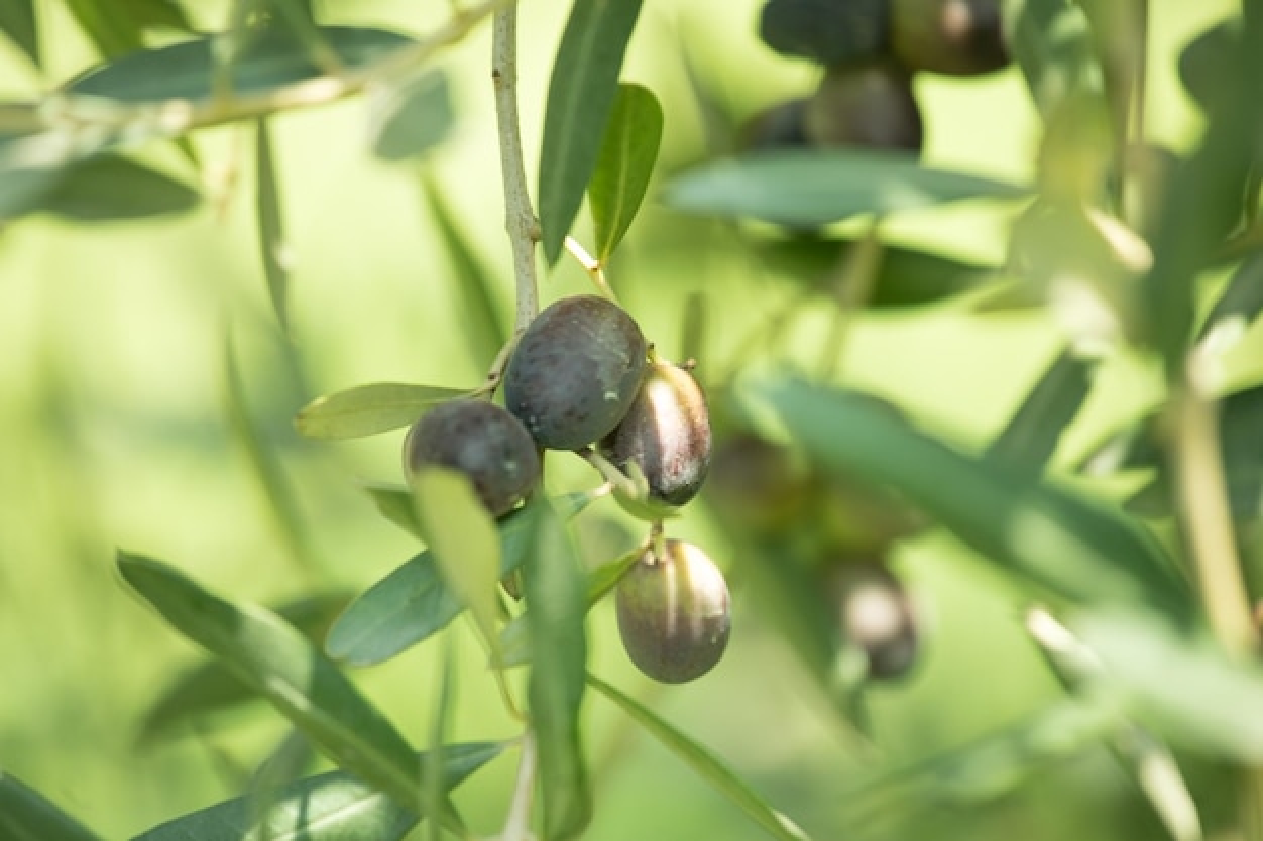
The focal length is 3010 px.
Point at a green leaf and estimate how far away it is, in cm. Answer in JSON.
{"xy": [977, 499], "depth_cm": 32.3}
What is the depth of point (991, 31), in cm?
48.8
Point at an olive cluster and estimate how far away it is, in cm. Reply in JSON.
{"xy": [626, 436], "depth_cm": 38.8}
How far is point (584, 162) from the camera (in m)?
0.42
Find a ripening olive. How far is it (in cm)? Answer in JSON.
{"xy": [576, 372], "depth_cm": 37.2}
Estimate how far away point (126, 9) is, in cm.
49.0
